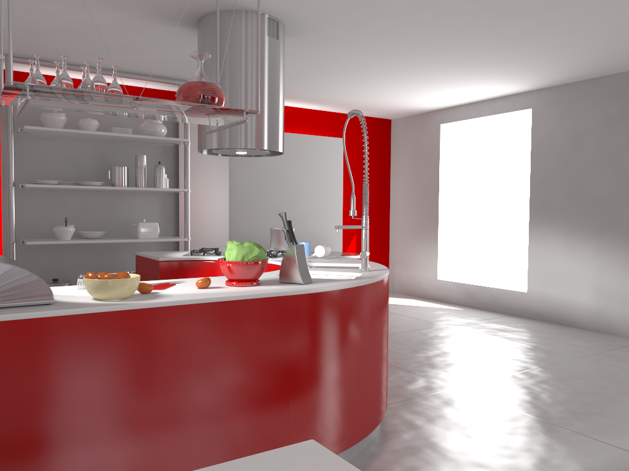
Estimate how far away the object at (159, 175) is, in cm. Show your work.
Endpoints: (159, 162), (159, 188)
True size: about 26.8 cm
Apparent size = 188 - 162 = 26 px
Focal length: about 540 px
Depth = focal length * true size / apparent size = 540 * 26.8 / 26 = 556.6 cm
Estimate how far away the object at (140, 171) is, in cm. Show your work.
Endpoints: (141, 154), (141, 188)
True size: about 33.4 cm
Apparent size = 188 - 154 = 34 px
Depth = focal length * true size / apparent size = 540 * 33.4 / 34 = 530.5 cm
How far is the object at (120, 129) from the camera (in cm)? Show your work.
Endpoints: (109, 129), (132, 131)
True size: about 22.6 cm
Apparent size = sqrt((132 - 109)^2 + (131 - 129)^2) = 23 px
Depth = focal length * true size / apparent size = 540 * 22.6 / 23 = 530.6 cm
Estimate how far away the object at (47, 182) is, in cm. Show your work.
Endpoints: (31, 182), (59, 182)
True size: about 26.1 cm
Apparent size = 59 - 31 = 28 px
Depth = focal length * true size / apparent size = 540 * 26.1 / 28 = 503.4 cm
